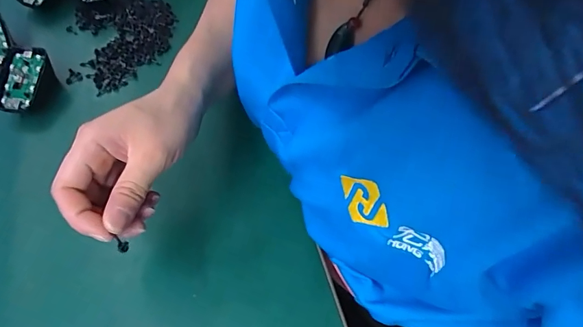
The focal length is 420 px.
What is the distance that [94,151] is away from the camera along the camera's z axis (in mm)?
251

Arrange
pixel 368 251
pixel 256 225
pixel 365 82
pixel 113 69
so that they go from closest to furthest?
1. pixel 365 82
2. pixel 368 251
3. pixel 256 225
4. pixel 113 69

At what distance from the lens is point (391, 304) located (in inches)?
12.42

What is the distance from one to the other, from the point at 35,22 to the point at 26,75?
11.7 cm

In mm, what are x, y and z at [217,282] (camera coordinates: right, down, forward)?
(-58, 93, 327)

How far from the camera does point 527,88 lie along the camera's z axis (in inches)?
5.44

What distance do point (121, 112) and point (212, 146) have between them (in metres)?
0.12

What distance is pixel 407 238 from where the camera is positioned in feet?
0.69

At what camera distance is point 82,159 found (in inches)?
9.80

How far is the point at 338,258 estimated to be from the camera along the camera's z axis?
330 millimetres

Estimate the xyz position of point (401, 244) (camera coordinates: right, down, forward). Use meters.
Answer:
(0.054, 0.040, 0.213)

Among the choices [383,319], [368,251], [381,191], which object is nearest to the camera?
[381,191]

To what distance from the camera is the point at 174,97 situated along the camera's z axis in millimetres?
283

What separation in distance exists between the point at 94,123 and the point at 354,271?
217 millimetres

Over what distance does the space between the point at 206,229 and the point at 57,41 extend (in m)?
0.30

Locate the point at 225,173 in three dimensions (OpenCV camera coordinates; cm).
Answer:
(-6.1, 0.9, 37.7)

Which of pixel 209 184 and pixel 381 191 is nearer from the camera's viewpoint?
pixel 381 191

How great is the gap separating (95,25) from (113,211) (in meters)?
0.33

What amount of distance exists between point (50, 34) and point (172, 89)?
289mm

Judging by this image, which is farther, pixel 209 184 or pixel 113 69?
pixel 113 69

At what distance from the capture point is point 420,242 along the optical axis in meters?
0.21

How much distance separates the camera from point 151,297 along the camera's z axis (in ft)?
1.09

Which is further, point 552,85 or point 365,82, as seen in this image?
point 365,82
